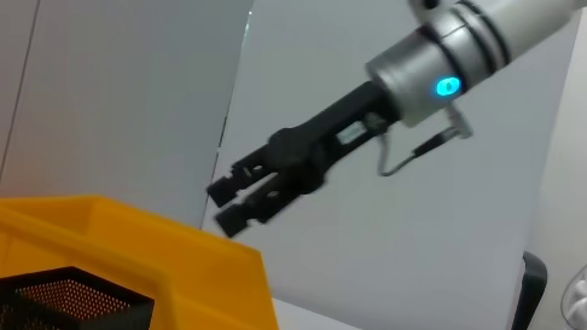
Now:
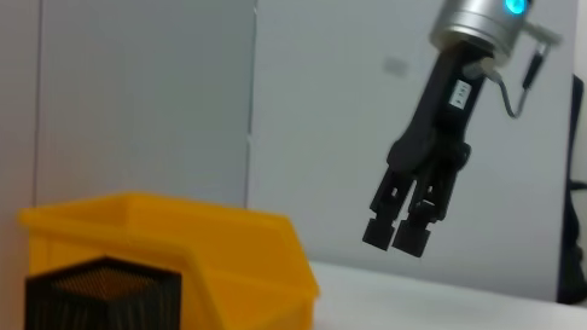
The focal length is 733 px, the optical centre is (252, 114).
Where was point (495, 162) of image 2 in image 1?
[460, 225]
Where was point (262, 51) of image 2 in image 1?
[248, 72]
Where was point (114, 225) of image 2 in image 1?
[75, 229]
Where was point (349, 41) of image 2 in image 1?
[337, 79]
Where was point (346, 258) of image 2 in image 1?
[295, 295]
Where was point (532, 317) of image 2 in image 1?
out of view
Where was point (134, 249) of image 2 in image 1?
[103, 263]
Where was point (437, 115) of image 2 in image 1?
moved
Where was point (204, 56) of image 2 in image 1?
[192, 68]
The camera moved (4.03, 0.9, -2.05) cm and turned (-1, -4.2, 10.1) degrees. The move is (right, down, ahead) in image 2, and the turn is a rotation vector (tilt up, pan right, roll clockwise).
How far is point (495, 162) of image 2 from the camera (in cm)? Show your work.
Same point in image 1: (460, 225)
Lens distortion: small
Without the rotation = (460, 225) rotated by (1, 4.2, -10.1) degrees = (534, 171)
Disparity in x = 534 - 495 = 39 px
Pixels from centre = 534 - 252 = 282 px
Depth = (focal length * move right - pixels from centre * move ahead) / disparity = (733 * 4.03 - 282 * (-2.05)) / 39 = (2953.99 - (-578.1)) / 39 = 3532.09 / 39 = 90.6 cm
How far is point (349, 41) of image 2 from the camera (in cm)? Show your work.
Same point in image 1: (337, 79)
Lens distortion: small
Without the rotation = (337, 79) rotated by (1, 4.2, -10.1) degrees = (383, 46)
Disparity in x = 383 - 349 = 34 px
Pixels from centre = 383 - 252 = 131 px
Depth = (focal length * move right - pixels from centre * move ahead) / disparity = (733 * 4.03 - 131 * (-2.05)) / 34 = (2953.99 - (-268.55)) / 34 = 3222.54 / 34 = 94.8 cm
